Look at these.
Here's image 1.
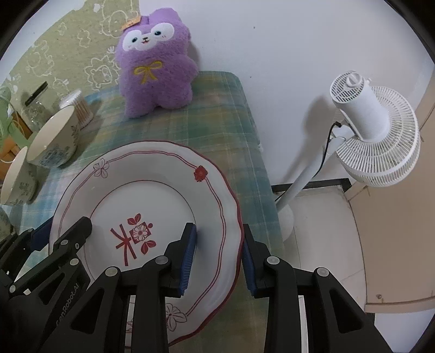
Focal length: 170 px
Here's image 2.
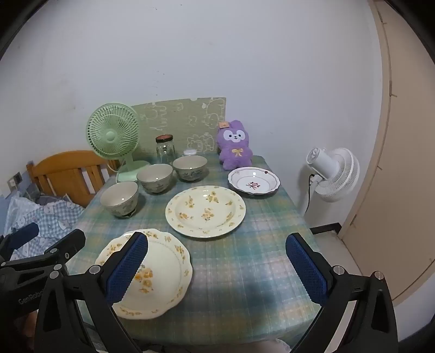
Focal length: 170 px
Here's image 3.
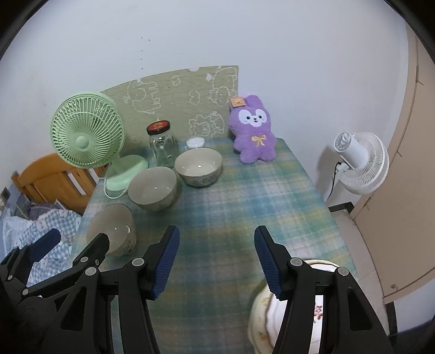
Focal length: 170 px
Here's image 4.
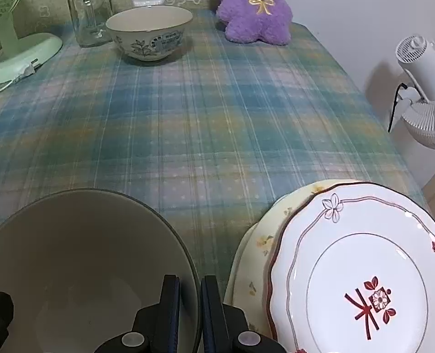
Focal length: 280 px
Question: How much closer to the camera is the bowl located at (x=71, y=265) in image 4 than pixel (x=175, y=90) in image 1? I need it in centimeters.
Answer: 7.7 cm.

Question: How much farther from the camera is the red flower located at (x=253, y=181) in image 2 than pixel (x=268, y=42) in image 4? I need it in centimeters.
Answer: 12.6 cm.

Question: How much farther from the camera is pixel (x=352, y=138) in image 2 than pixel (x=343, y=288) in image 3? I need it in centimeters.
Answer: 72.4 cm.

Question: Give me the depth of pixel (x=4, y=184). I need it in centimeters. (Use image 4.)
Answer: 23.9 cm.

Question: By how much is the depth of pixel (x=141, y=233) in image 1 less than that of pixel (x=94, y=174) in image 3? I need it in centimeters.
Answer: 51.2 cm.

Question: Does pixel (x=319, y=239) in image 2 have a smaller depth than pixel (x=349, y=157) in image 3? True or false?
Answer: False.

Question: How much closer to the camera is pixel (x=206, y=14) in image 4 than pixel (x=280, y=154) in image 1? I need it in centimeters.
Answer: 10.6 cm.

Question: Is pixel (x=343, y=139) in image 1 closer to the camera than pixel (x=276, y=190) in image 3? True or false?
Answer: True.

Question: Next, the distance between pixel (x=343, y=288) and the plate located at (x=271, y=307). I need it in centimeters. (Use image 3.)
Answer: 20.4 cm.

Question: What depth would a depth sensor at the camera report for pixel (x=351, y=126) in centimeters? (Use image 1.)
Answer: 27.3 cm.

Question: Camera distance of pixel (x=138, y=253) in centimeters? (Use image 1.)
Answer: 11.9 cm.

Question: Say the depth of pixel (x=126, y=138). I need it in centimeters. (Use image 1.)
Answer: 22.1 cm.

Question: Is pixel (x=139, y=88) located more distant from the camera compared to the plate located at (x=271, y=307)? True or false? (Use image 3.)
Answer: True.

